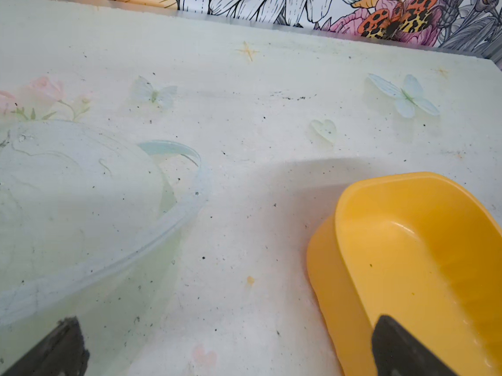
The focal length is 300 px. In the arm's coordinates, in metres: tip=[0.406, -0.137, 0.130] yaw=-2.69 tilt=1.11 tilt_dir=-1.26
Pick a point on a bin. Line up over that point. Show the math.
Bin: at (434, 255)
Spot straight below the gripper: (175, 368)
Gap right in the picture ≈ 0.244 m
Gap up in the picture ≈ 0.089 m
Picture right, in the arm's axes = (cos(yaw), sin(yaw)) = (cos(-2.69), sin(-2.69)) = (-0.900, -0.436)
Picture up, in the arm's axes = (-sin(yaw), cos(yaw)) = (0.436, -0.900)
Move = gap right · picture right + gap up · picture up = 0.244 · (-0.900, -0.436) + 0.089 · (0.436, -0.900) = (-0.181, -0.186) m
New position = tip + move = (0.406, -0.137) + (-0.181, -0.186) = (0.225, -0.323) m
Length of the move = √((-0.181)² + (-0.186)²) = 0.260 m
Lined up already (within 0.02 m)? 0.260 ≥ 0.02, so no
